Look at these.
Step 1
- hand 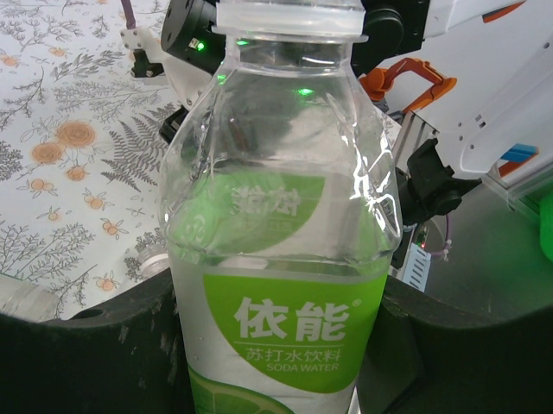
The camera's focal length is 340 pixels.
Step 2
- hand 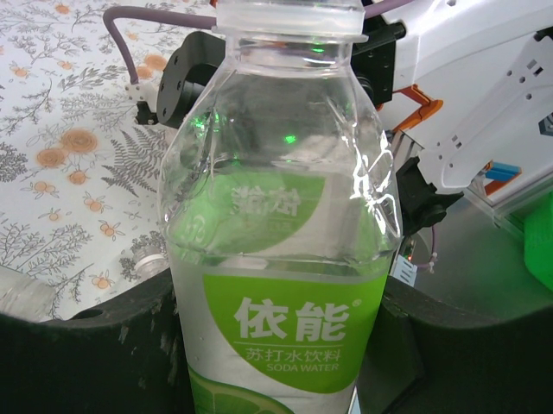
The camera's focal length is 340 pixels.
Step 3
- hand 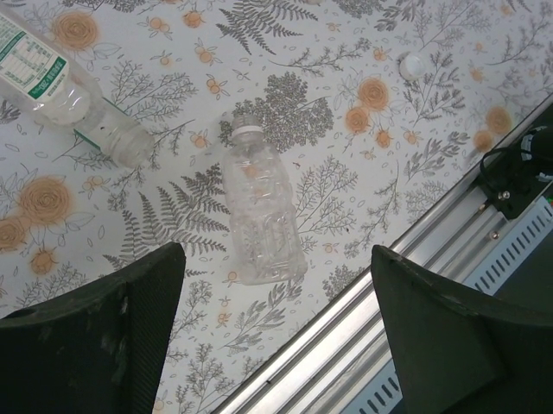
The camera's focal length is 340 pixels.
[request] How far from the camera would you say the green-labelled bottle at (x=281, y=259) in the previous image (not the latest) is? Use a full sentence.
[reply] The green-labelled bottle at (x=281, y=259) in the previous image (not the latest) lies at roughly 6.9 cm from the camera.
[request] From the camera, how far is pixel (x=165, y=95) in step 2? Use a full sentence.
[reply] The distance between the lens and pixel (x=165, y=95) in step 2 is 25.5 cm.
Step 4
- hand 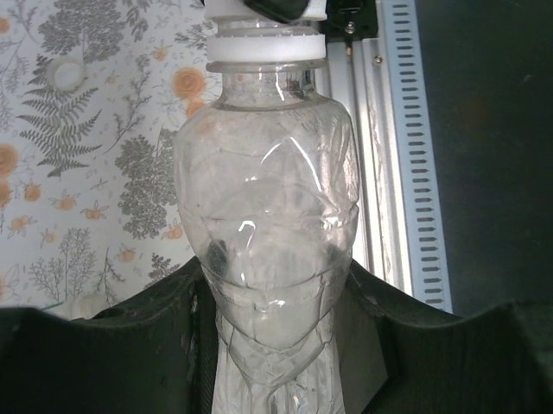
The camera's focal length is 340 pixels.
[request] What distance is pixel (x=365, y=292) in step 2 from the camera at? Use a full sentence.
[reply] Looking through the camera, pixel (x=365, y=292) in step 2 is about 7.5 cm away.
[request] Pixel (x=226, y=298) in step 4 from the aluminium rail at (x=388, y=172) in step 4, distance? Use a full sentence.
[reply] Measured point to point, pixel (x=226, y=298) in step 4 and the aluminium rail at (x=388, y=172) in step 4 are 33.4 cm apart.
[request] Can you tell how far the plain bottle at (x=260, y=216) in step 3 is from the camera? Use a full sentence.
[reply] The distance between the lens and the plain bottle at (x=260, y=216) in step 3 is 35.5 cm.
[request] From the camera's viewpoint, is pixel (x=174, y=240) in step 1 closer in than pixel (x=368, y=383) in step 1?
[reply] yes
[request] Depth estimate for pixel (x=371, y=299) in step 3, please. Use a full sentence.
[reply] As far as I can tell, pixel (x=371, y=299) in step 3 is 37.2 cm from the camera.
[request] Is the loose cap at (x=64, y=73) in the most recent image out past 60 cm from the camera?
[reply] no
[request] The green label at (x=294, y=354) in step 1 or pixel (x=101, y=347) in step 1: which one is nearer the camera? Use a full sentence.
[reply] Between pixel (x=101, y=347) in step 1 and the green label at (x=294, y=354) in step 1, the nearer to the camera turns out to be pixel (x=101, y=347) in step 1.
